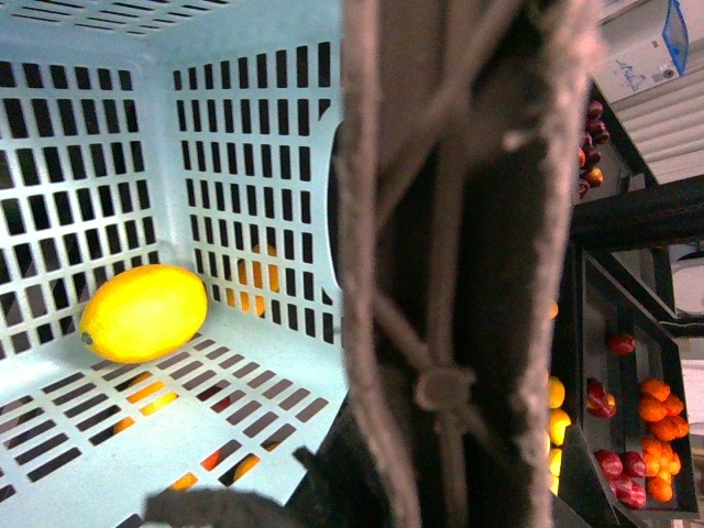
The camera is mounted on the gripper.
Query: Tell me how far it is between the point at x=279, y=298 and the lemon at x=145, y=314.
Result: 0.088 metres
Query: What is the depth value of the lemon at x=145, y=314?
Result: 0.285 metres
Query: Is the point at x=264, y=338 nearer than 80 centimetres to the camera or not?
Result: yep
